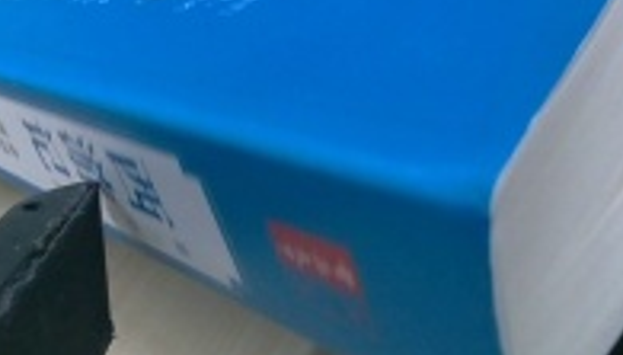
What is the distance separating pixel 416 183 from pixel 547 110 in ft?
0.05

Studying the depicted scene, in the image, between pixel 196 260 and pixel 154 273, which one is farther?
pixel 154 273

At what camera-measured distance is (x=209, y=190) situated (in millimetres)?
90

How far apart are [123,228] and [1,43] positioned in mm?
51

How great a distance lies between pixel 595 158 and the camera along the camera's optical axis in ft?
0.24

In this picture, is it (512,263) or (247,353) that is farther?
(247,353)

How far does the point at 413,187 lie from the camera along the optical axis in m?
0.07

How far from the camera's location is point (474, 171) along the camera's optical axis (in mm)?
65

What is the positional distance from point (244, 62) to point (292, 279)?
3.0 cm

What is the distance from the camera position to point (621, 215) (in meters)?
0.08

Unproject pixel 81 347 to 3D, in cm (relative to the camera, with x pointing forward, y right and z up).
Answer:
(8.8, -3.0, -2.2)

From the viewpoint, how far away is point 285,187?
78 mm

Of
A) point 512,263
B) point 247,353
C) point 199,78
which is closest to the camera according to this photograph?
point 512,263

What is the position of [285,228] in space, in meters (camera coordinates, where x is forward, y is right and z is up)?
(0.083, -0.003, -0.006)

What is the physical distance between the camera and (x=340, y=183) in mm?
72

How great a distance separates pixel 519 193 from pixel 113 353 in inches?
4.71

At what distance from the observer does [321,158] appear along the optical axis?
0.241 feet

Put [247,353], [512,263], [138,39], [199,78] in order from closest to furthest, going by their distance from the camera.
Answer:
1. [512,263]
2. [199,78]
3. [138,39]
4. [247,353]

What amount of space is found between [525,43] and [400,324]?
0.04m

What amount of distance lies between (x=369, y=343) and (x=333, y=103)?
0.03m

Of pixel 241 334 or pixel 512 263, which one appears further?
pixel 241 334

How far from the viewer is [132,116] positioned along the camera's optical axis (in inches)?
3.66

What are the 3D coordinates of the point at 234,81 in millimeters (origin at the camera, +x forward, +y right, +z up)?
(90, -10, 12)
